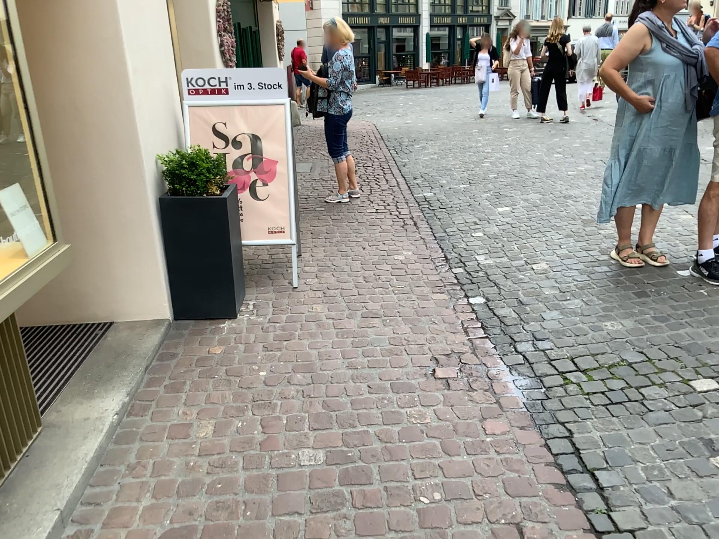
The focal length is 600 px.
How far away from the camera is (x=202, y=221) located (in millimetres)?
3191

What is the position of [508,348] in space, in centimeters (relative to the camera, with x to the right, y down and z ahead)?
(77, 39, 298)

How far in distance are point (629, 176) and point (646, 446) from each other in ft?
6.26

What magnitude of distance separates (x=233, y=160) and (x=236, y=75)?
21.0 inches

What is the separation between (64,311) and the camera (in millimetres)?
3232

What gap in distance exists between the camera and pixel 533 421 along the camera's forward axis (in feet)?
7.89

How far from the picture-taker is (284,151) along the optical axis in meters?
3.72

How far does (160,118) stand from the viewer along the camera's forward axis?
3.31m

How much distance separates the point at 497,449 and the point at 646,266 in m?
2.08

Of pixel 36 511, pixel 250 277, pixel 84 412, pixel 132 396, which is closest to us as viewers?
pixel 36 511

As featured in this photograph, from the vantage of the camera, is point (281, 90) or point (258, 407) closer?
point (258, 407)

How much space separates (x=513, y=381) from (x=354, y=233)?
8.11 feet

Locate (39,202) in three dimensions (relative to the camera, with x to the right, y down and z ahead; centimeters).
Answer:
(-103, -22, 197)

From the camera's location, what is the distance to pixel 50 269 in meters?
1.91

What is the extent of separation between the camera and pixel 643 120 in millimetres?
3453

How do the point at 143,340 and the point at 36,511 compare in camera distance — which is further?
the point at 143,340

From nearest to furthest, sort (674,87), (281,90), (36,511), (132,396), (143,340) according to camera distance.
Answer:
(36,511) < (132,396) < (143,340) < (674,87) < (281,90)

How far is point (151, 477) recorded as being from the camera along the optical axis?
83.7 inches

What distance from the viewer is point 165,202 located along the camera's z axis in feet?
10.5

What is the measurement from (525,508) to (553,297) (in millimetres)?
1755

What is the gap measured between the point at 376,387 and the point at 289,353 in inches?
21.0

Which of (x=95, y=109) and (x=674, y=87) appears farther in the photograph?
(x=674, y=87)

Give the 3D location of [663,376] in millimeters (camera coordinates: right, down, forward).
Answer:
(1355, 466, 2621)
